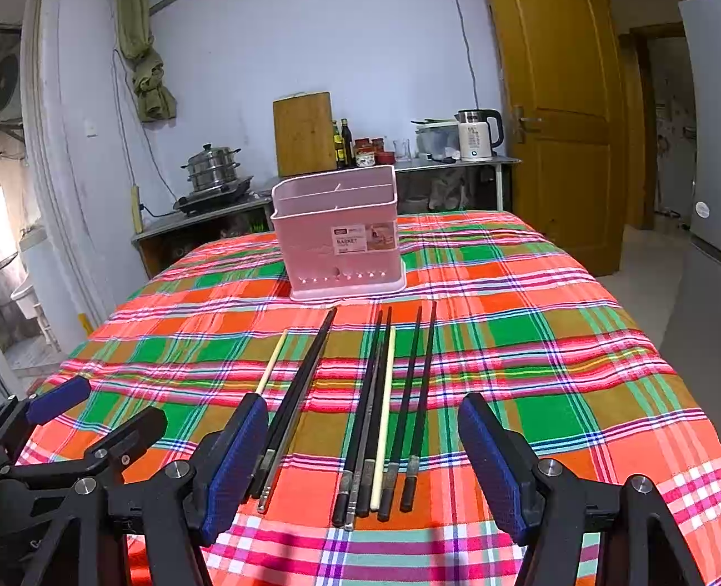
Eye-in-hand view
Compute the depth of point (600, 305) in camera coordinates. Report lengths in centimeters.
29.2
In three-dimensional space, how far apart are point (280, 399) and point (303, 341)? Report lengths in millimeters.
79
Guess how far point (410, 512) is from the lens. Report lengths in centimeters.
16.2
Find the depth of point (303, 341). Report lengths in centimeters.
33.8
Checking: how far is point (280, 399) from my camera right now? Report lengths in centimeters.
26.9
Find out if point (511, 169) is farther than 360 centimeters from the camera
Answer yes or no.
No.
